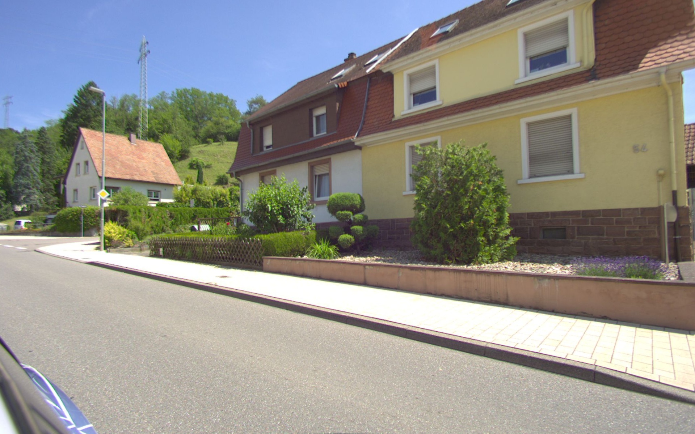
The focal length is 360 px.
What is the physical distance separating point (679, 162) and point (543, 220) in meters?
2.80

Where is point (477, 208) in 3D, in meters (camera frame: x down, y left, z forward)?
(-0.16, -2.97, 7.91)

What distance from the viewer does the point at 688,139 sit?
744 cm

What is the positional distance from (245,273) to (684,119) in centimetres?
1055

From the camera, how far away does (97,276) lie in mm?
10411

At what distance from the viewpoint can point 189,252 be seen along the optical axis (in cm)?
1292

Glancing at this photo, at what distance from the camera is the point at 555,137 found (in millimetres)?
9185

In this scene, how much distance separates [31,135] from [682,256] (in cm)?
7234

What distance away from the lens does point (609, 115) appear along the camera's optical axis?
831 cm

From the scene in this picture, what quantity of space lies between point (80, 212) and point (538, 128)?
38458 millimetres

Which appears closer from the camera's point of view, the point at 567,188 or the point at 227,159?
the point at 567,188

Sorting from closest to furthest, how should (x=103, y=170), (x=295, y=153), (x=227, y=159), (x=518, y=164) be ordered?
(x=518, y=164) → (x=295, y=153) → (x=103, y=170) → (x=227, y=159)

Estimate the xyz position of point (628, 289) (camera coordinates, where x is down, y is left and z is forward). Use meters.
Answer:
(0.95, -3.78, 4.76)

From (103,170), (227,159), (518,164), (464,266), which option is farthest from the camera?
(227,159)

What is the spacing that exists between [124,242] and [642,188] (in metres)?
23.1

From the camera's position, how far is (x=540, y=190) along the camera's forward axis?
30.3 ft

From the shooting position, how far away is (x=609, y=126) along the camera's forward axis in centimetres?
831

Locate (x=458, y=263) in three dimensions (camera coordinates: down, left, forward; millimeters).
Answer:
(1005, -2521, 7799)

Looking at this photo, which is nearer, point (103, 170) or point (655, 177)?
point (655, 177)

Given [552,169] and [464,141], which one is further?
[552,169]

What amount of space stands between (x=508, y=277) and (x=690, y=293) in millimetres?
2076

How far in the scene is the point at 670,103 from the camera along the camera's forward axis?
763cm

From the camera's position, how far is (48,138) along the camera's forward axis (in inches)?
2239
